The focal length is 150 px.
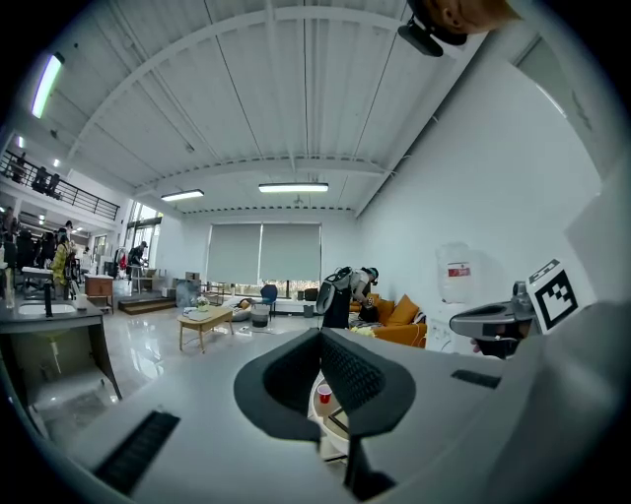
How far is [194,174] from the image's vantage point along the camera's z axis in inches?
80.47

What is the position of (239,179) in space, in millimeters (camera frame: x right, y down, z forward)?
(-1518, -1443, 2498)

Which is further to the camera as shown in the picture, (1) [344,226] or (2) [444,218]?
(1) [344,226]

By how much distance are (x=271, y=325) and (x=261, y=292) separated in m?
0.943

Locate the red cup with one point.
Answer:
(323, 394)

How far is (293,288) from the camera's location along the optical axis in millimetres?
3973

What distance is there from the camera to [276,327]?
276.5 cm

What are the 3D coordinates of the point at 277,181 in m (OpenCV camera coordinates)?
(-0.795, -1.437, 2.709)

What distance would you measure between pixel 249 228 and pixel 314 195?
2.161 meters

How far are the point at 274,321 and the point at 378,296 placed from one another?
7.473ft

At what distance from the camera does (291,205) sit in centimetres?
382.4

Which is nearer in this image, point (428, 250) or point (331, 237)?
point (428, 250)

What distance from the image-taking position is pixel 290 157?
1.836 meters

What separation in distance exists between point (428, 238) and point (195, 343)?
11.079 feet

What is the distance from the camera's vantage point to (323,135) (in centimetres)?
165.4

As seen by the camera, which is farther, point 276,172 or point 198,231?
point 198,231

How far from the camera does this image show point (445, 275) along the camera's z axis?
36.59 inches

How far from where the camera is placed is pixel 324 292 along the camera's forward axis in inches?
78.72
